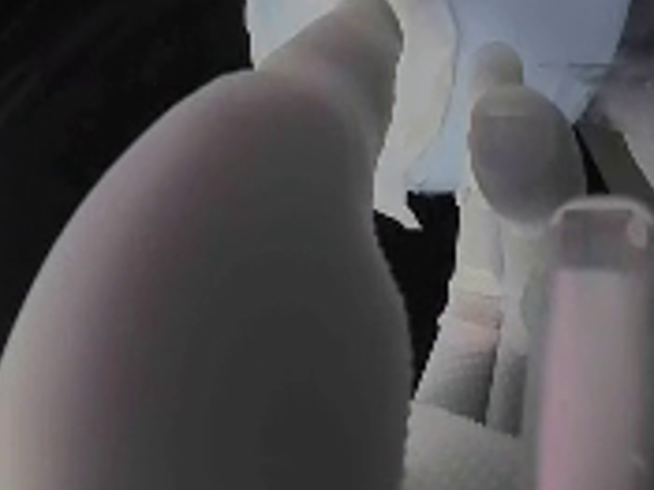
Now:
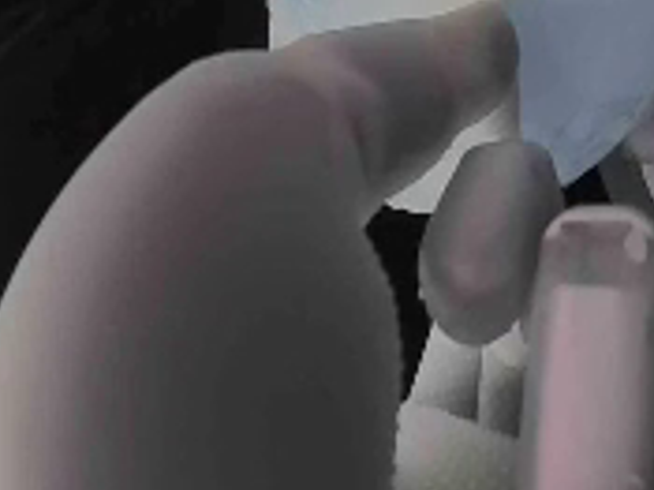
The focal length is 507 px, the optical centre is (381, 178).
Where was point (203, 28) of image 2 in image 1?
[191, 69]
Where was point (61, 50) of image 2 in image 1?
[58, 108]
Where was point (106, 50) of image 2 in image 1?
[102, 102]
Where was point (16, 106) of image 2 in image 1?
[19, 168]
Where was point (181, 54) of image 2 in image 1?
[175, 96]
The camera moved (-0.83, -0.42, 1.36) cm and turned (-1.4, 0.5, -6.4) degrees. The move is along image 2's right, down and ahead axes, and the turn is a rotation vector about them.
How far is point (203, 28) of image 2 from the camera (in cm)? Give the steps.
Match in image 1: (191, 69)
Lens distortion: too large to triangulate
Depth ~ 88.9 cm
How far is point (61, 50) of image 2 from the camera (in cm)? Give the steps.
Match in image 1: (58, 108)
Lens distortion: too large to triangulate
Depth ~ 96.2 cm
